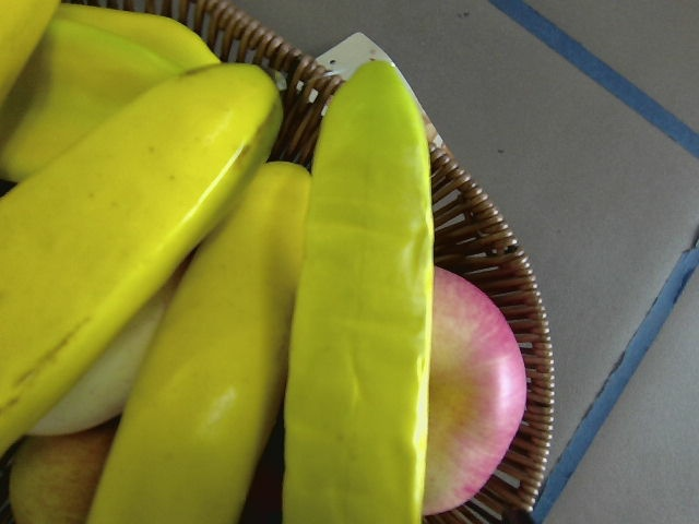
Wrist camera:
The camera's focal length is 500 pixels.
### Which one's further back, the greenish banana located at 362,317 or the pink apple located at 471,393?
The pink apple.

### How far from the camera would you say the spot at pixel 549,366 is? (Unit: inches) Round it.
About 8 inches.

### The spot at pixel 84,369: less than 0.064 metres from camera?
No.

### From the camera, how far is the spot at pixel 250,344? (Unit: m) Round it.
About 0.13 metres.

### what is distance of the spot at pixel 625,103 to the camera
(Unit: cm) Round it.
About 24 centimetres.

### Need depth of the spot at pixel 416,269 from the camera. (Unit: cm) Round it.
About 12 centimetres.

